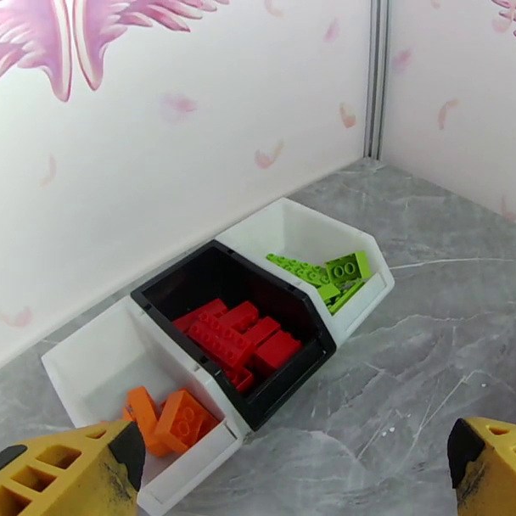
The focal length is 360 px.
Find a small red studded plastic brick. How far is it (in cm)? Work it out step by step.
Position in the image: (281, 346)
Opposite edges: (257, 368), (291, 336)
Apparent size = sqrt((291 - 257)^2 + (368 - 336)^2) = 47 px
True size: about 4.7 cm
Depth = focal length * true size / apparent size = 360 * 4.7 / 47 = 36.0 cm
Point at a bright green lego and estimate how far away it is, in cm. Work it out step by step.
Position in the image: (351, 267)
Opposite edges: (344, 257), (351, 281)
Apparent size = sqrt((351 - 344)^2 + (281 - 257)^2) = 25 px
True size: about 3.0 cm
Depth = focal length * true size / apparent size = 360 * 3.0 / 25 = 43.2 cm
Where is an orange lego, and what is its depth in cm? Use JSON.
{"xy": [142, 409], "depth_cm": 28.8}
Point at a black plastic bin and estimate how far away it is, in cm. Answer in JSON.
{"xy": [212, 272], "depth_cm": 40.9}
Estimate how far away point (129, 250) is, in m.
0.476
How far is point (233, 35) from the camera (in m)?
0.431
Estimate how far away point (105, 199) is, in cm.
41.4
